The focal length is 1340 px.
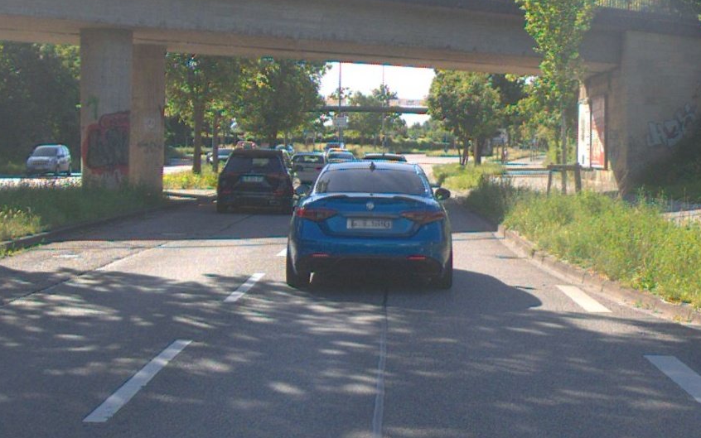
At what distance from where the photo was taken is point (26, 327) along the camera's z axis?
37.7 feet

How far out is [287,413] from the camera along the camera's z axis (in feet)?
26.3

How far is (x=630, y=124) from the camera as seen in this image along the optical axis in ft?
154

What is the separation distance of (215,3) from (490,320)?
82.7ft

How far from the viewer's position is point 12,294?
45.9 feet

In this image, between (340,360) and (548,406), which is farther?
(340,360)

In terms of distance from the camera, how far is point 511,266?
19.2 m

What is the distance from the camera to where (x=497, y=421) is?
7754 mm

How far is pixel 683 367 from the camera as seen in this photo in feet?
32.6

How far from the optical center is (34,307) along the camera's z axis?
12.8m

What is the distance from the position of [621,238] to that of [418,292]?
3.14 metres

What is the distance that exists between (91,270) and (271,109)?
59059mm

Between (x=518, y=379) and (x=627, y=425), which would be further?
(x=518, y=379)

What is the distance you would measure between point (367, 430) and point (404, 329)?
4.18m

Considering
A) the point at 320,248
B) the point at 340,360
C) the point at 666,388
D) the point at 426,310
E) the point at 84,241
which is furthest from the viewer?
the point at 84,241

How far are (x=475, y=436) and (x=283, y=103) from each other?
69570 mm

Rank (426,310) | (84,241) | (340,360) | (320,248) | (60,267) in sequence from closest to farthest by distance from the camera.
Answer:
(340,360), (426,310), (320,248), (60,267), (84,241)

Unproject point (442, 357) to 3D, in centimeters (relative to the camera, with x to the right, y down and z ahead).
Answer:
(69, 99, 1011)

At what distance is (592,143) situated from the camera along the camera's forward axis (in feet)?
180

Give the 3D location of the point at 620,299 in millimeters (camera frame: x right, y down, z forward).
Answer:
(3011, 859, 14840)

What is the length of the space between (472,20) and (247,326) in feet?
106

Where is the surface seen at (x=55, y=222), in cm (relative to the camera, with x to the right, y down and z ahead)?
(-485, 4, 2241)

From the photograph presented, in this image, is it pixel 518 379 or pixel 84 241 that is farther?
pixel 84 241
